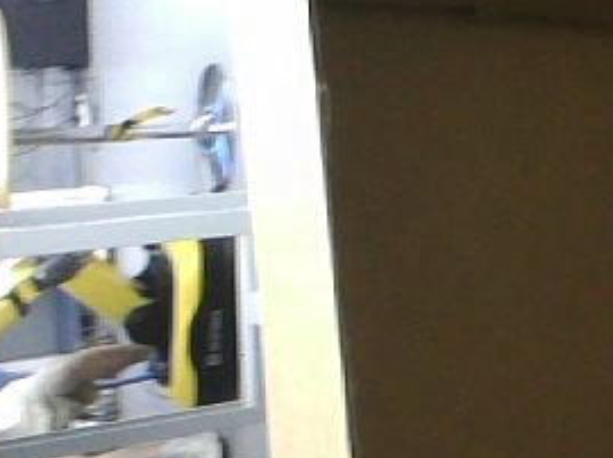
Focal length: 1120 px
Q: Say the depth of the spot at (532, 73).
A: 11.1 inches
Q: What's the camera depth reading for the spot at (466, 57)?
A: 10.9 inches
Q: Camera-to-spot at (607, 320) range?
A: 11.1 inches
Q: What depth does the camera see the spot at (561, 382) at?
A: 10.9 inches
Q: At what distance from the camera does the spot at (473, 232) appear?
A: 10.8 inches
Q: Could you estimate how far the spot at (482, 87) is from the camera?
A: 10.9 inches
